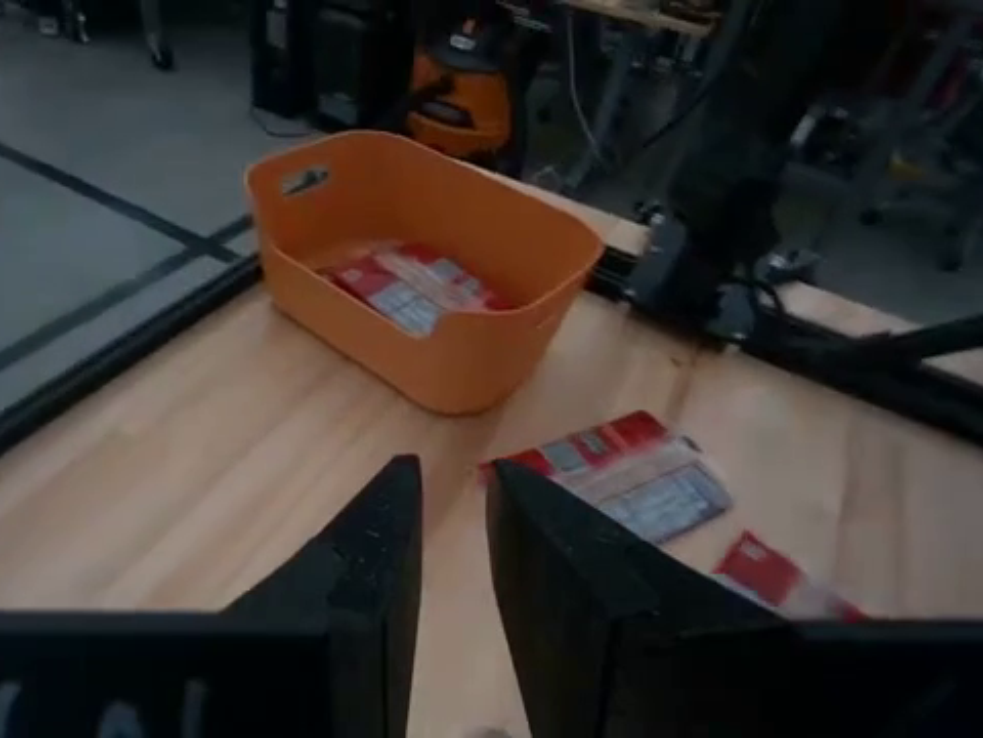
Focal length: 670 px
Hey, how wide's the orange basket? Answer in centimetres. Roughly 28.2 centimetres
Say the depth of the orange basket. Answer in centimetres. Roughly 66.2 centimetres
